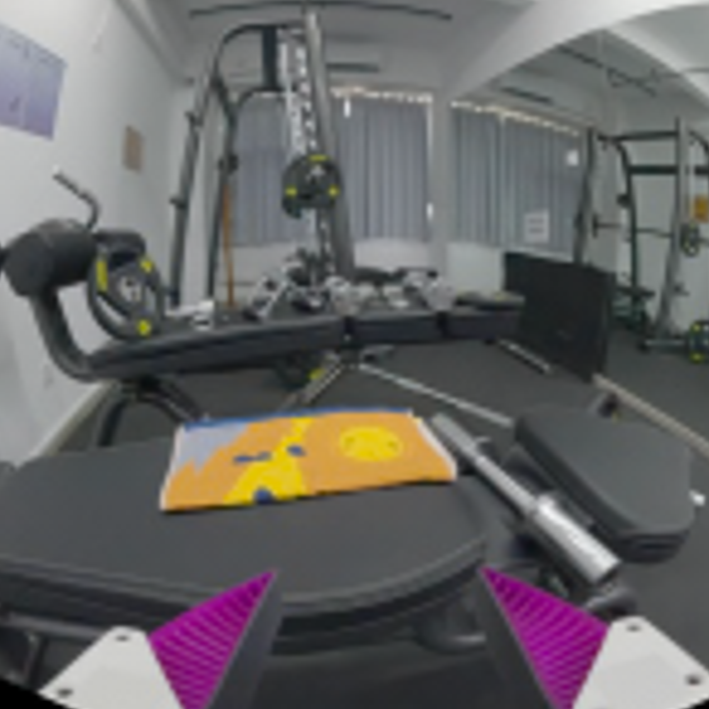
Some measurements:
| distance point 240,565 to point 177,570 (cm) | 6 |
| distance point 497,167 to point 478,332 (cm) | 476 |
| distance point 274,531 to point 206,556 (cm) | 8 |
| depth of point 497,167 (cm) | 492 |
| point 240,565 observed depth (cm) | 35 |
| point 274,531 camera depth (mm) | 403 |
